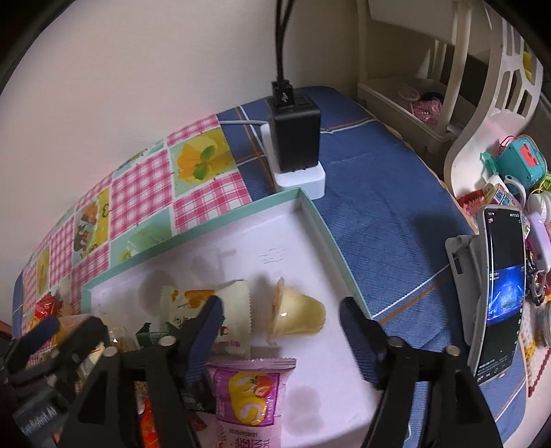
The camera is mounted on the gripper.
The depth of the surface at 363,240 minus the depth of the surface at 255,374 comes out to 6.3cm.
Relative to the camera, the surface at 416,323 sits at a depth of 14.5cm.
Of the surface at 247,354 and the surface at 362,283, nearest the camera position is the surface at 247,354.
The surface at 359,235 has a depth from the camera of 18.8cm.
The camera is separated from the surface at 330,251 by 16.6cm.
In the real scene, the surface at 416,323 and the surface at 359,235 are separated by 9.7cm, point to point.
